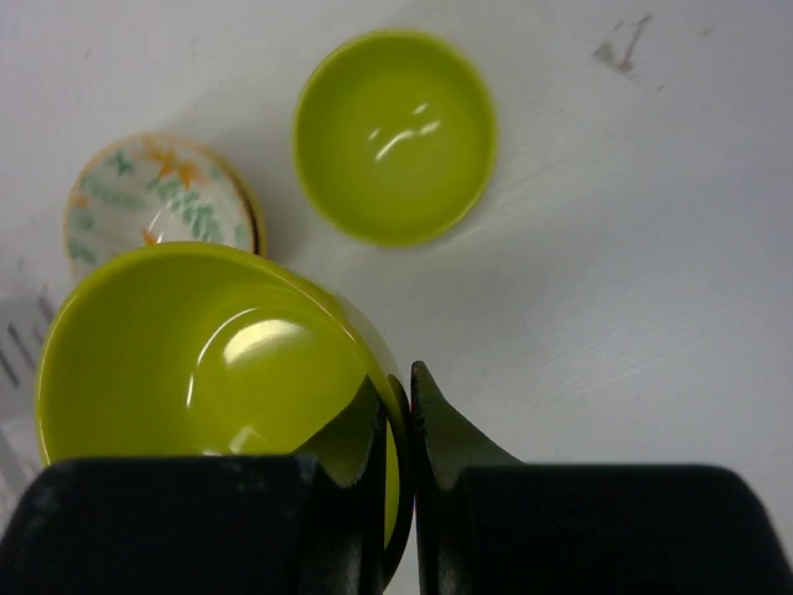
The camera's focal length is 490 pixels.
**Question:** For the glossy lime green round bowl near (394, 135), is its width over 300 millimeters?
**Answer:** No

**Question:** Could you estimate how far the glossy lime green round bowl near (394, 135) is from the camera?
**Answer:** Depth: 28.8 centimeters.

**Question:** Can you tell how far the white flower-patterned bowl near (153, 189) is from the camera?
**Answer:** About 30.7 centimeters.

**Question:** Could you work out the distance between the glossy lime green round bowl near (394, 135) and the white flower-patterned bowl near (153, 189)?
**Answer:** About 15.7 centimeters, straight-line.

